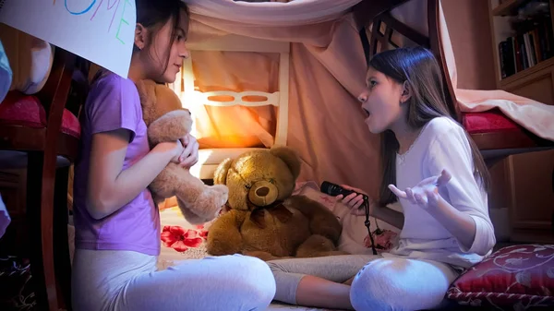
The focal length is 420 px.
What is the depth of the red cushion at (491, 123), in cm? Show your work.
Edge pixels: (465, 128), (518, 124)
Actual span ≈ 12.4 cm
Span in pixels = √((518 - 465)² + (128 - 124)²) = 53 px
Distance = focal length · actual span / span in pixels = 420 · 12.4 / 53 = 98.3 cm
